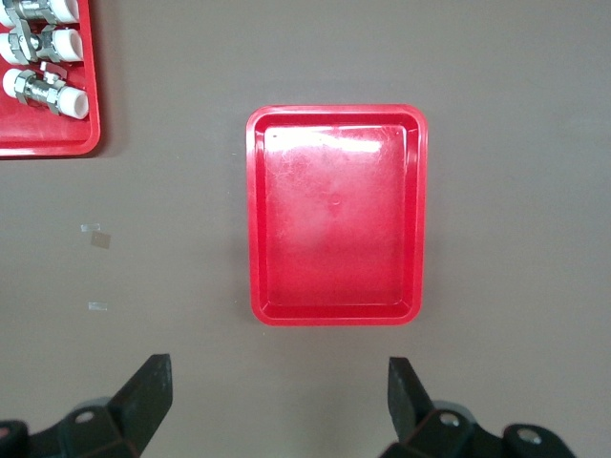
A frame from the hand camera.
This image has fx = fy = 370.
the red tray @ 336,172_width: 26 cm.
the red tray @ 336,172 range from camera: 57 cm.
